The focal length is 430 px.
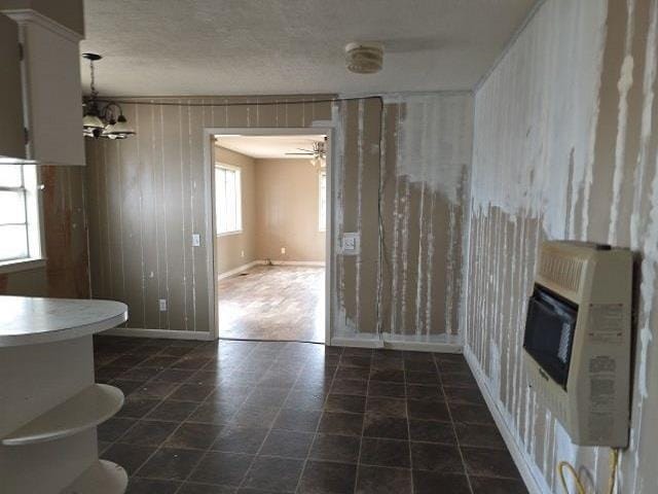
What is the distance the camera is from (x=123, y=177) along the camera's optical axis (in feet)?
15.1

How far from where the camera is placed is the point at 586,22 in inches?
68.7

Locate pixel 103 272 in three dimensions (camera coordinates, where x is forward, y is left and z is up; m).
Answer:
(4.74, 2.47, -0.28)

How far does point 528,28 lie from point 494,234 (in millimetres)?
1346

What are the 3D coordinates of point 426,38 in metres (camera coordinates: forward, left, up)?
(2.81, -0.63, 1.35)

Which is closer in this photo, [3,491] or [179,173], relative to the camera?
[3,491]

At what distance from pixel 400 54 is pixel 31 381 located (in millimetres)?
2917

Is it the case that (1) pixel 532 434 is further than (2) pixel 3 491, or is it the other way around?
(1) pixel 532 434

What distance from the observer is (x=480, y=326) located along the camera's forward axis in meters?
3.56

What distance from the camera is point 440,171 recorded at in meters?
4.18

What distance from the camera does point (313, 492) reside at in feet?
7.30

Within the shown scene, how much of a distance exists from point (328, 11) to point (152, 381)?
10.0 ft

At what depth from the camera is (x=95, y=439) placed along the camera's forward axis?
2115 mm

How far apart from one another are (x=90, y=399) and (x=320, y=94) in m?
3.33

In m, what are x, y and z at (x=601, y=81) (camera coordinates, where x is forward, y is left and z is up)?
(1.60, -1.01, 0.61)

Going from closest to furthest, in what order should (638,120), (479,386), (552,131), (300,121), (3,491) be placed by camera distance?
1. (638,120)
2. (3,491)
3. (552,131)
4. (479,386)
5. (300,121)

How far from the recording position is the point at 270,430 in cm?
281

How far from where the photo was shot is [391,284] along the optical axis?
4.38 m

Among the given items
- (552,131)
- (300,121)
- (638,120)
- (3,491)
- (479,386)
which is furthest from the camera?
(300,121)

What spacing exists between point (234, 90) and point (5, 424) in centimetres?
336

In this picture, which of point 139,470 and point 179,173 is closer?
point 139,470

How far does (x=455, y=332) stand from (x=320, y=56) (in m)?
2.87

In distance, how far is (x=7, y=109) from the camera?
1.89m
